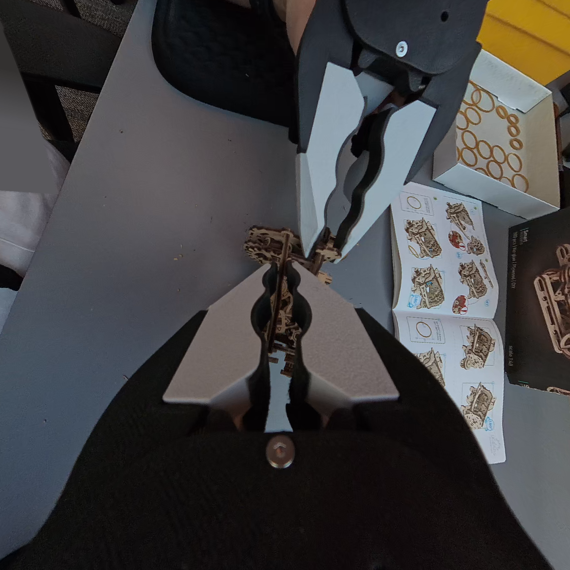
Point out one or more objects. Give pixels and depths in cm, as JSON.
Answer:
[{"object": "black kit box", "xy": [539, 293], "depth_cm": 26.6}]

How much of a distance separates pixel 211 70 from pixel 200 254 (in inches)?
6.41

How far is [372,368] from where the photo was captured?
72 millimetres

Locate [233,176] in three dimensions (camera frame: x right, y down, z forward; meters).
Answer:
(-0.048, -0.100, 0.222)

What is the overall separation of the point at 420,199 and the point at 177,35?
0.28 metres

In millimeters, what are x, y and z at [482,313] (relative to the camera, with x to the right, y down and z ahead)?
(229, 33, 277)

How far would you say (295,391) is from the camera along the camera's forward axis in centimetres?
19.7

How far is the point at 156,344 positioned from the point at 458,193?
14.90 inches

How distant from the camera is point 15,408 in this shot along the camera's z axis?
0.15m

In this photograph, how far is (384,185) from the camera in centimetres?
14.5

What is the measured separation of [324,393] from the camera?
68 millimetres

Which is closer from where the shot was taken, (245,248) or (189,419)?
(189,419)

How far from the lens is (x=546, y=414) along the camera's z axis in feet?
0.94

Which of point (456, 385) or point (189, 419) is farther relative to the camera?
point (456, 385)

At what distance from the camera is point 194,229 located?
20.5 centimetres

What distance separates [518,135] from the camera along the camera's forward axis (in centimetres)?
35.3

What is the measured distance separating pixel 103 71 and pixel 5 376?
0.36 metres

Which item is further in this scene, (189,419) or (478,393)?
(478,393)
